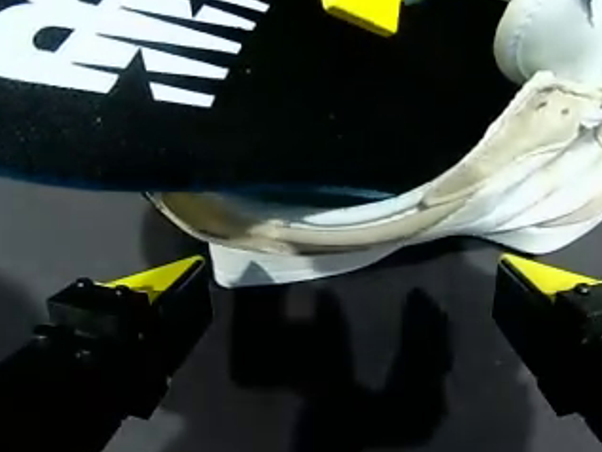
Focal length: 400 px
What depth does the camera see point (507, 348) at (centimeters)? I'd say 17.7 centimeters.
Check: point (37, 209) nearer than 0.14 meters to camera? No
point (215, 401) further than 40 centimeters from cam No
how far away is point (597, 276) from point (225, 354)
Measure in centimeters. Best guess: 19.7 centimeters.
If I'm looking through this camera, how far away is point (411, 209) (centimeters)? It's roughly 10.6 centimeters from the lens.
